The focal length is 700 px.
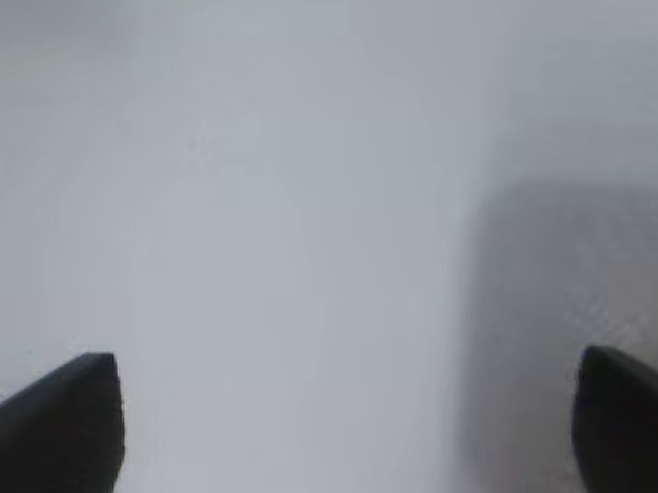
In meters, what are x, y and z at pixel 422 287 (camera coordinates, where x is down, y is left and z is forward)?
(0.017, -0.039, 0.292)

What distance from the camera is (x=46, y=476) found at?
0.318 ft

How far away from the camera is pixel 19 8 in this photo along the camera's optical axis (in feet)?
0.88

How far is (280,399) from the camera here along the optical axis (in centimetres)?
29.6

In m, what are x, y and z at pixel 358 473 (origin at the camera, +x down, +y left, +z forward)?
(0.098, -0.013, 0.302)

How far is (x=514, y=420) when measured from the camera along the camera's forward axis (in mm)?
302

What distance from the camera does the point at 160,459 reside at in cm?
29.6

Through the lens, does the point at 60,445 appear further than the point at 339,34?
No

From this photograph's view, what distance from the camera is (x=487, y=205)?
11.36 inches

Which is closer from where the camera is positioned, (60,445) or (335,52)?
(60,445)

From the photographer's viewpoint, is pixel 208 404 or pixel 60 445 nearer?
pixel 60 445

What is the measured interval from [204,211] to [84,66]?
0.230ft

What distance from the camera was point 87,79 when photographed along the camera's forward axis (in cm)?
27.2

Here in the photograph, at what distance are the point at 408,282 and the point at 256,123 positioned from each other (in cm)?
9.0

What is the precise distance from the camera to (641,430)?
99 millimetres

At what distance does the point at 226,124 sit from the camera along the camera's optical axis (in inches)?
10.94

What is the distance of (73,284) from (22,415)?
0.20 m

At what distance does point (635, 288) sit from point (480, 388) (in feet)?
0.26

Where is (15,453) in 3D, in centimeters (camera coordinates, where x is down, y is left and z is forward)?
(2.6, 3.9, 8.9)

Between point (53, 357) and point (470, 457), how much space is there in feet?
0.59
